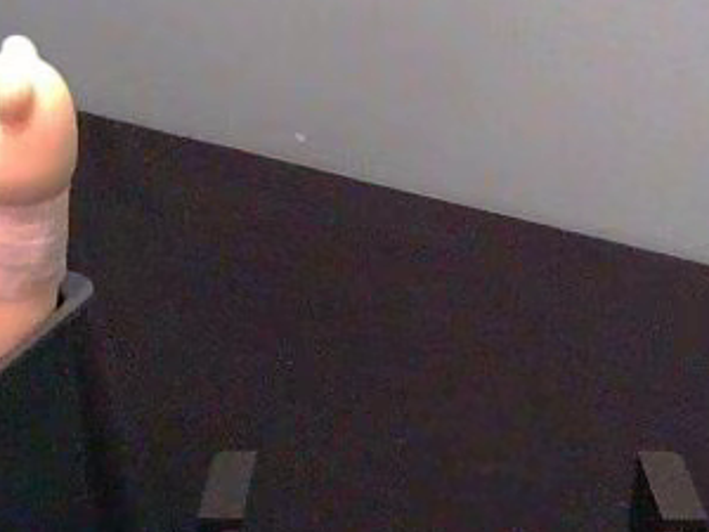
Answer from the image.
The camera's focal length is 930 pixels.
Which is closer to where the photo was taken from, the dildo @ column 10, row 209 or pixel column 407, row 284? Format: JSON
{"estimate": "dildo @ column 10, row 209"}

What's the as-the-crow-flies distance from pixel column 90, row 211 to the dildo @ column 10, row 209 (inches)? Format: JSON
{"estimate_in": 11.3}

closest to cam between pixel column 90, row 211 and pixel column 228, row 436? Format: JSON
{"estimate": "pixel column 228, row 436"}

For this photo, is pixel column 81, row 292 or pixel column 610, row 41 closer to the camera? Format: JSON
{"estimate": "pixel column 81, row 292"}

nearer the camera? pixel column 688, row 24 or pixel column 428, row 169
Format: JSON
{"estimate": "pixel column 688, row 24"}

